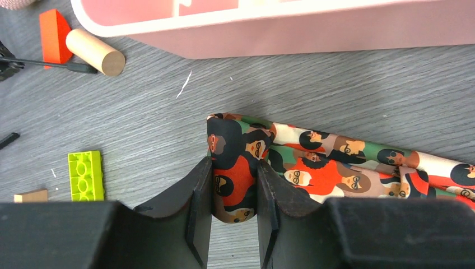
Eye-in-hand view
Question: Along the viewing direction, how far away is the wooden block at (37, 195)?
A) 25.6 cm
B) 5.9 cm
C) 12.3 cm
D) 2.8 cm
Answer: A)

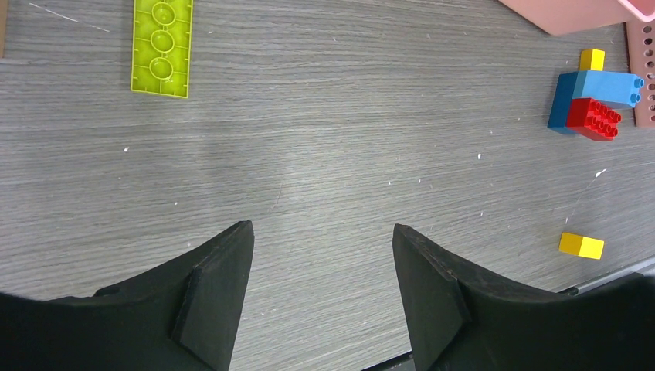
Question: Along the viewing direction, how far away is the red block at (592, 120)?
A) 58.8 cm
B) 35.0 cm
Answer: B)

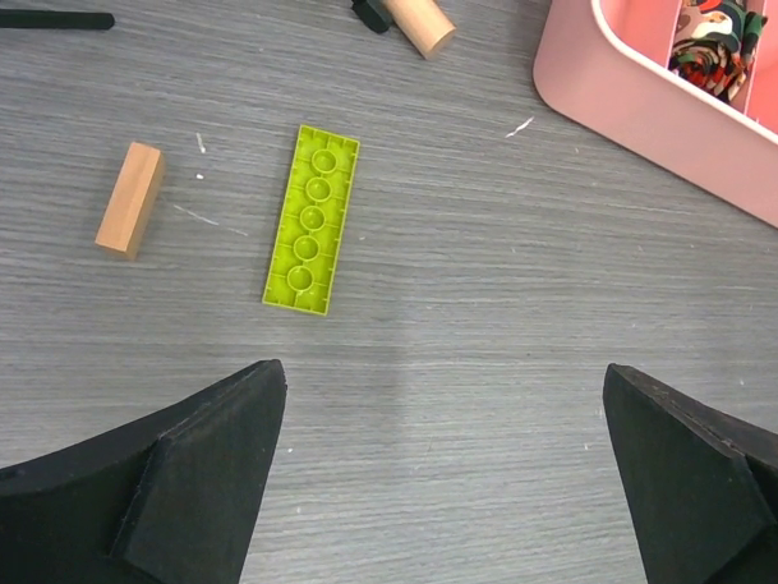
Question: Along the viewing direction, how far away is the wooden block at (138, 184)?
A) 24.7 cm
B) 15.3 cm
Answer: A)

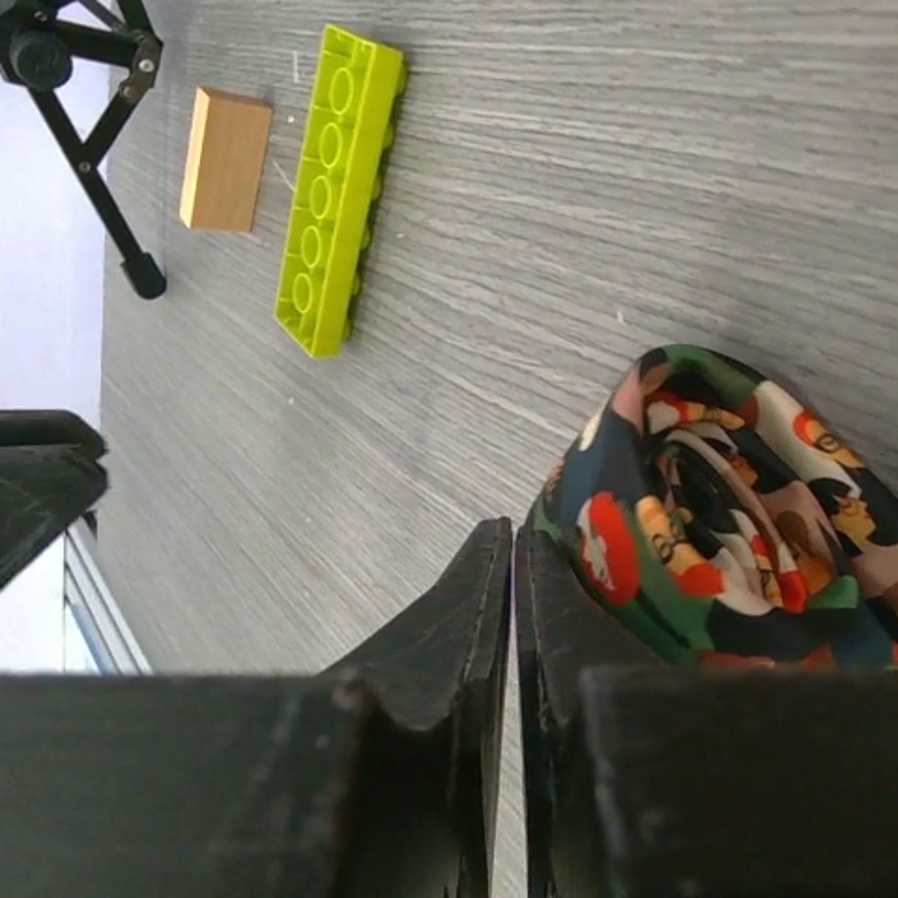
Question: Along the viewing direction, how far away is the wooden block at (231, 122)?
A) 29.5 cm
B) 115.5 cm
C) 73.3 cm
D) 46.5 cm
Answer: A)

